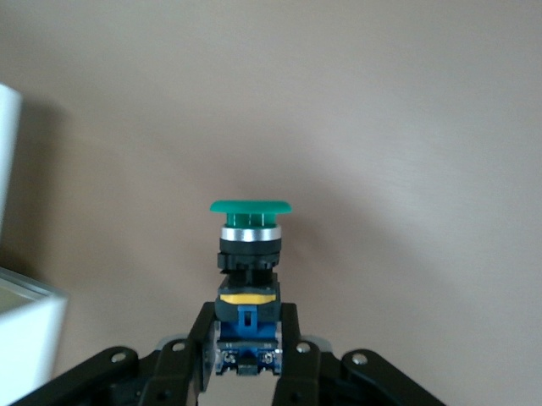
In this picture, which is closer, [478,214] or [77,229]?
[478,214]

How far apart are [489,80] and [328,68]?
12.4 centimetres

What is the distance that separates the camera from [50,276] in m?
0.355

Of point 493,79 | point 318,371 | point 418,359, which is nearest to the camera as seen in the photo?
point 318,371

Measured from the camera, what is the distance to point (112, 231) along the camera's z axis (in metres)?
0.334

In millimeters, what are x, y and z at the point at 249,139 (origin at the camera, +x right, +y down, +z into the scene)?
(-21, -58, 295)

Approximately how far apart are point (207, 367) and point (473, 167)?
24.4cm

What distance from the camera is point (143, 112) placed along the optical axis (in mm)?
316

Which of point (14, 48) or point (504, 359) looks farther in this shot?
point (14, 48)

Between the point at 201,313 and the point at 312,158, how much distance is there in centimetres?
17.7

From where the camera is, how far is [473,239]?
26.2 cm

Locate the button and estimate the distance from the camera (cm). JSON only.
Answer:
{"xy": [249, 249], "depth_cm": 14.3}

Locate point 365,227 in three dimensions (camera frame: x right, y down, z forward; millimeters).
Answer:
(79, 20, 280)

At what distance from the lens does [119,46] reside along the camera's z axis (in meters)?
0.316

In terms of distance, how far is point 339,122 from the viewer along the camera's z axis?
0.910ft

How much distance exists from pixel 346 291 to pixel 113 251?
0.771ft

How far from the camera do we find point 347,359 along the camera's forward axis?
4.30 inches

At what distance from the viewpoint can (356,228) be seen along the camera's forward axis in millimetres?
281
